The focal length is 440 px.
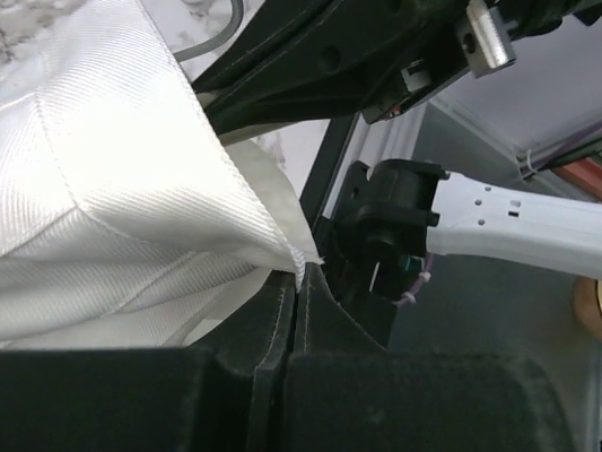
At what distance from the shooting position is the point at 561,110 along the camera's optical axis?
596 mm

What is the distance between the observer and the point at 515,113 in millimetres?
633

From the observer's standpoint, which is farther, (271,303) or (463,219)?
(463,219)

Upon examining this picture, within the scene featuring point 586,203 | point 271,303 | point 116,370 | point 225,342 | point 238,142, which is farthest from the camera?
point 586,203

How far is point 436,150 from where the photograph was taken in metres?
0.61

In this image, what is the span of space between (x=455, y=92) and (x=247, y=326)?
63.8cm

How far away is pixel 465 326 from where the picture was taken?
0.56 m

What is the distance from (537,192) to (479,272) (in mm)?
200

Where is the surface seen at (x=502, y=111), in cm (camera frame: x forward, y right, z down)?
(63.8, 30.0, -17.1)

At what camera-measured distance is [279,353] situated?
7.7cm

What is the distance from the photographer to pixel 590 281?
23.72 inches

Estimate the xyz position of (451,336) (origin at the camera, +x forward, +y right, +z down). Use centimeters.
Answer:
(54.1, 18.6, 13.6)

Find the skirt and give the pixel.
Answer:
(94, 165)

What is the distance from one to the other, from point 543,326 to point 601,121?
295 millimetres

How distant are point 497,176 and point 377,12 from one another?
598mm

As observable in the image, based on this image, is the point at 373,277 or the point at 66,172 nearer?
the point at 66,172

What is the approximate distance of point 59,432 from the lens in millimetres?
32

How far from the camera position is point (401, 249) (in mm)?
398
